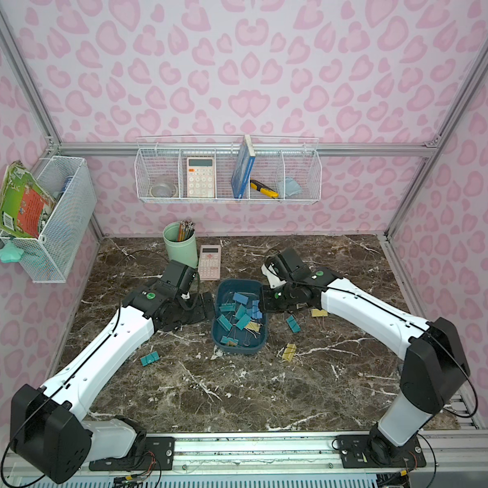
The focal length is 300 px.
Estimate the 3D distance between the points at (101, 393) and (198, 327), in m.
0.33
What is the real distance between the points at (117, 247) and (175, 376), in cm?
58.2
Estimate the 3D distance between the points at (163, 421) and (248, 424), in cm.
22.4
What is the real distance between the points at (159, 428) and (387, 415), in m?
0.55
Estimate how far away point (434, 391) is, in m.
0.45
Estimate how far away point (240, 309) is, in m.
0.99
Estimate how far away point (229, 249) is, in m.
1.19
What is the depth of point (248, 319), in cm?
95.0
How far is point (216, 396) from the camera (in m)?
0.84
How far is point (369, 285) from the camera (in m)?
1.07
